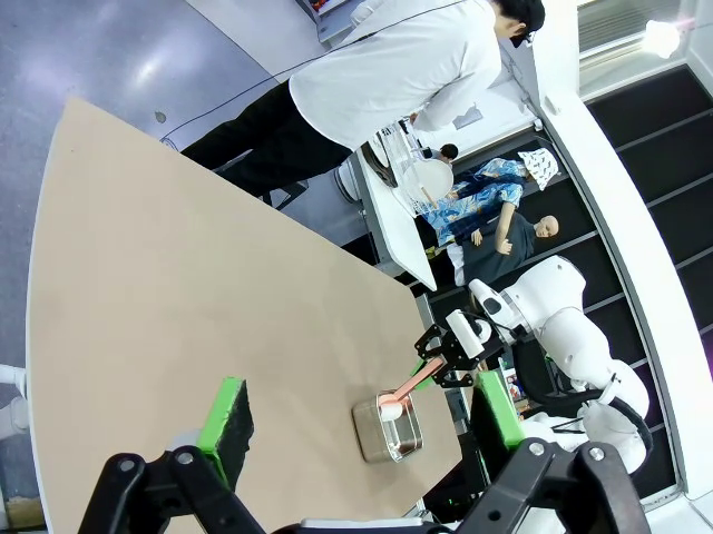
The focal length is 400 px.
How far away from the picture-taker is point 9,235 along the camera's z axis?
903 millimetres

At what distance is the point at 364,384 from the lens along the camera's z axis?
2.496 feet

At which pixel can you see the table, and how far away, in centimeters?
(167, 278), 42.1 centimeters

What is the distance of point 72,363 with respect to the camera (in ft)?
0.909

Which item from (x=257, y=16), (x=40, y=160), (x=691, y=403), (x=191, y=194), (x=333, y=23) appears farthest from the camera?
(x=333, y=23)

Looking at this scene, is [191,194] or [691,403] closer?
[191,194]

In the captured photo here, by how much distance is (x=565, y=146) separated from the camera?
3002mm

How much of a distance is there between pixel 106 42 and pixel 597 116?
362.6cm

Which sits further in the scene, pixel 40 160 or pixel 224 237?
pixel 40 160

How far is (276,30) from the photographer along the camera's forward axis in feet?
10.135

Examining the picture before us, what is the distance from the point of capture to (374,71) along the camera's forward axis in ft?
3.397

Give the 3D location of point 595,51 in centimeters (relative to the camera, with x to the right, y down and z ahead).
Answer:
(211.0, -195.3, 274.1)

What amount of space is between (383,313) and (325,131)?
1.825 ft

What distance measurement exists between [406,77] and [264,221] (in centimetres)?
66.2

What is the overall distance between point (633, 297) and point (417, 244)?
79.21 inches

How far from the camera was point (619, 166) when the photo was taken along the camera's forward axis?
275.5cm

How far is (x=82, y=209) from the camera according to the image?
13.38 inches

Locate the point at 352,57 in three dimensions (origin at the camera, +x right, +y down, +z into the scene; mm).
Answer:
(-9, -613, 1037)
